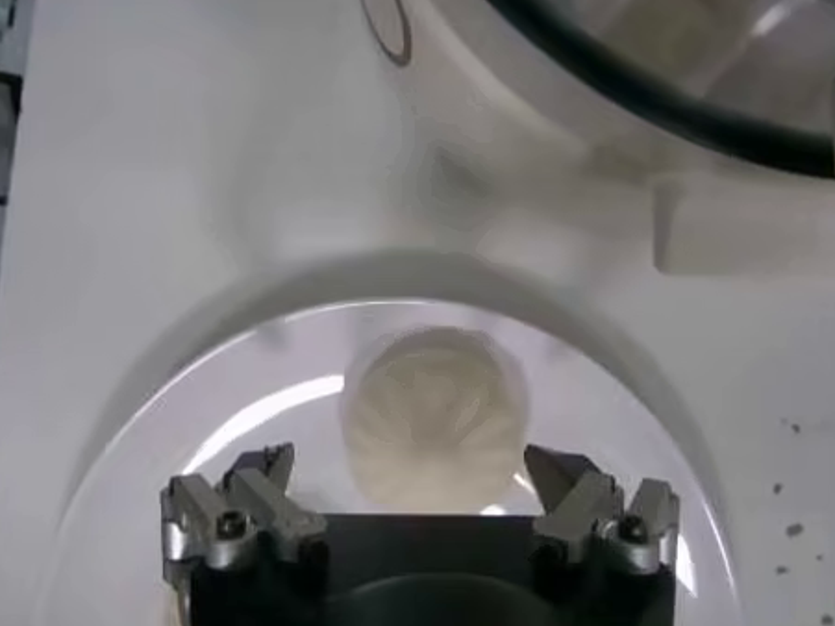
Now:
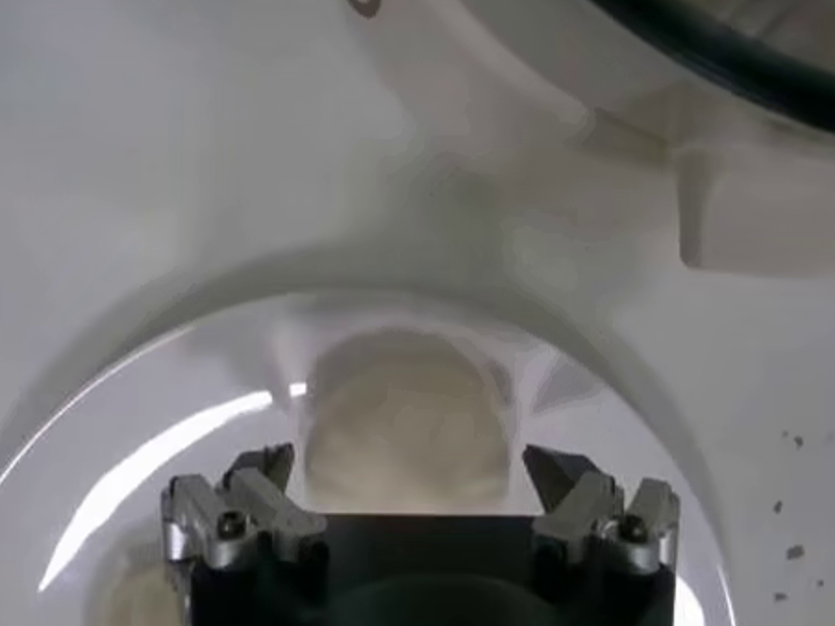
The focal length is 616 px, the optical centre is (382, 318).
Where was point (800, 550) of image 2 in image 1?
[800, 528]
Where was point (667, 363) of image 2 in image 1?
[670, 357]
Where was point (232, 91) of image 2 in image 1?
[278, 126]
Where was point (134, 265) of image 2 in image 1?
[197, 278]
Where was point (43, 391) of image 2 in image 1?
[123, 387]
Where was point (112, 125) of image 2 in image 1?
[177, 158]
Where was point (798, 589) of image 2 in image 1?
[799, 564]
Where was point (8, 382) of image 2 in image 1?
[94, 380]
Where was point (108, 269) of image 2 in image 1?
[175, 282]
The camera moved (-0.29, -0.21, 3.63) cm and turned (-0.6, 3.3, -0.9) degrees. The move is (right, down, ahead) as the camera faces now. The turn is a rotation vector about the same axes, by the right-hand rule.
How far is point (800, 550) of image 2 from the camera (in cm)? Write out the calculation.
Match in image 1: (800, 528)
Lens distortion: small
Corrected for the turn = (800, 528) rotated by (0.6, -3.3, 0.9) degrees = (746, 519)
Parallax in x = 746 - 800 = -54 px
Pixels from centre = 746 - 382 = 364 px
Depth = (focal length * move right - pixels from centre * move ahead) / parallax = (616 * (-0.29) - 364 * 3.63) / (-54) = (-178.64 - 1321.32) / (-54) = -1499.96 / (-54) = 27.8 cm
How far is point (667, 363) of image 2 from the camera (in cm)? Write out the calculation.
Match in image 1: (670, 357)
Lens distortion: small
Corrected for the turn = (670, 357) rotated by (0.6, -3.3, 0.9) degrees = (627, 354)
Parallax in x = 627 - 667 = -40 px
Pixels from centre = 627 - 382 = 245 px
Depth = (focal length * move right - pixels from centre * move ahead) / parallax = (616 * (-0.29) - 245 * 3.63) / (-40) = (-178.64 - 889.35) / (-40) = -1067.99 / (-40) = 26.7 cm
